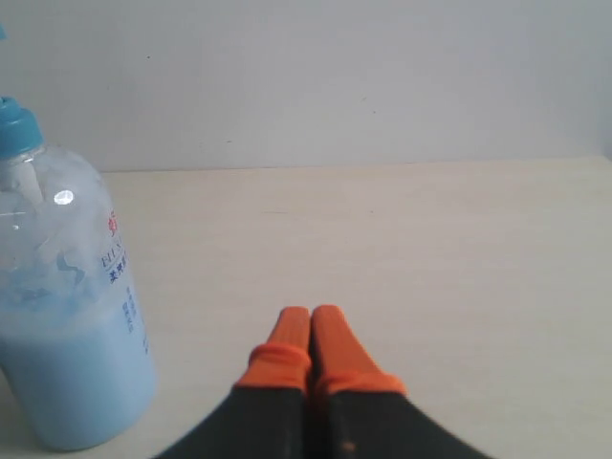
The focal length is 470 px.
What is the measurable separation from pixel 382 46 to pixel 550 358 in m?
0.403

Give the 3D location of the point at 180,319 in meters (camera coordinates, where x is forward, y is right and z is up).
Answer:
(0.406, -0.106, -0.093)

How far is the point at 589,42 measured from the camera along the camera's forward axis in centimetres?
59.0

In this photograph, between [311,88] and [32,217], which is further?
[311,88]

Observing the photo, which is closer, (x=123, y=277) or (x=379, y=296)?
(x=123, y=277)

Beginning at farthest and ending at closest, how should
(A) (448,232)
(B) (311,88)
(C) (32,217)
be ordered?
1. (B) (311,88)
2. (A) (448,232)
3. (C) (32,217)

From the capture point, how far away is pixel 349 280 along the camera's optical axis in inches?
17.58

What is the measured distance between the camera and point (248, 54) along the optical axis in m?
0.598

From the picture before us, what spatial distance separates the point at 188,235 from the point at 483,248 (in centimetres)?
31.4

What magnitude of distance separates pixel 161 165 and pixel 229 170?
101mm

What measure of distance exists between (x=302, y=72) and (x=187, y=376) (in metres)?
0.405

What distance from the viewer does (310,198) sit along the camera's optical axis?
0.590 m

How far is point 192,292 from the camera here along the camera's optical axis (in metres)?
0.438

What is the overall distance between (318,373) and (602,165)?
0.697 metres

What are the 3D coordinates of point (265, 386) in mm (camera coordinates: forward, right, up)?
(81, -7, -30)

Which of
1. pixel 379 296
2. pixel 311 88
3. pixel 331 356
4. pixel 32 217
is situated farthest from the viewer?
pixel 311 88

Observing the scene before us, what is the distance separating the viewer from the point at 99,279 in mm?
266

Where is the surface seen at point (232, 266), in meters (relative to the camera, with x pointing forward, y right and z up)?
(0.470, -0.071, -0.054)

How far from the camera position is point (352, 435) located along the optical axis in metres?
0.066

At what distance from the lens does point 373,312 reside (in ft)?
1.340

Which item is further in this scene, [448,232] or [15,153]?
[448,232]

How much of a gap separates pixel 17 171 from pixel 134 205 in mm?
355

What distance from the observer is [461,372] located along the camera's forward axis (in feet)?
1.154
